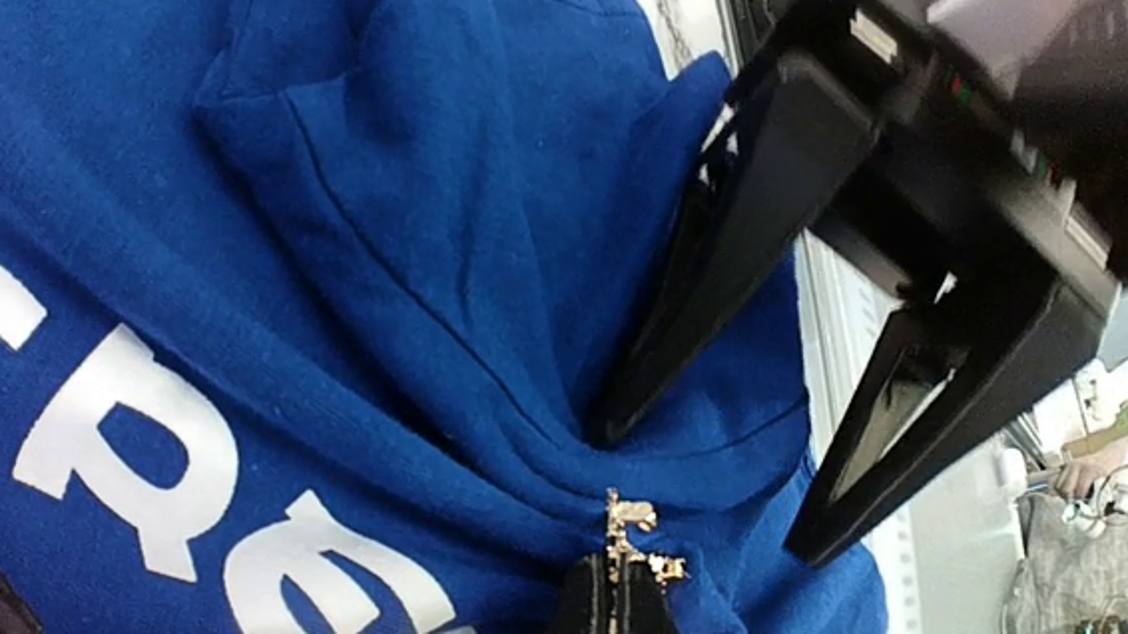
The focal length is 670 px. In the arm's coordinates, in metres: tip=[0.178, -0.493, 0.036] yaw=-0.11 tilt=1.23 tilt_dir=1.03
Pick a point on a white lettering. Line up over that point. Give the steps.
White lettering: at (118, 375)
Going straight down, the gripper lands at: (529, 595)
Offset right in the picture ~ -0.071 m
Offset up in the picture ~ 0.017 m
Picture right, in the arm's axes = (cos(yaw), sin(yaw)) = (cos(-0.11), sin(-0.11)) = (0.994, -0.110)
Picture up, in the arm's axes = (-sin(yaw), cos(yaw)) = (0.110, 0.994)
Move = offset right * picture right + offset up * picture up = -0.071 * (0.994, -0.110) + 0.017 * (0.110, 0.994) = (-0.069, 0.025) m
New position = tip + move = (0.178, -0.493) + (-0.069, 0.025) = (0.109, -0.468) m
Length of the move = sqrt((-0.069)**2 + 0.025**2) = 0.073 m
Lined up before the move (within 0.02 m)? 0.073 >= 0.02, so no
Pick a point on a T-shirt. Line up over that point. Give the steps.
T-shirt: at (325, 166)
Going straight down, the gripper lands at: (529, 595)
Offset right in the picture ~ -0.055 m
Offset up in the picture ~ 0.051 m
Picture right, in the arm's axes = (cos(yaw), sin(yaw)) = (cos(-0.11), sin(-0.11)) = (0.994, -0.110)
Picture up, in the arm's axes = (-sin(yaw), cos(yaw)) = (0.110, 0.994)
Move = offset right * picture right + offset up * picture up = -0.055 * (0.994, -0.110) + 0.051 * (0.110, 0.994) = (-0.049, 0.057) m
New position = tip + move = (0.178, -0.493) + (-0.049, 0.057) = (0.129, -0.436) m
Length of the move = sqrt((-0.049)**2 + 0.057**2) = 0.075 m
Lined up before the move (within 0.02 m)? 0.075 >= 0.02, so no
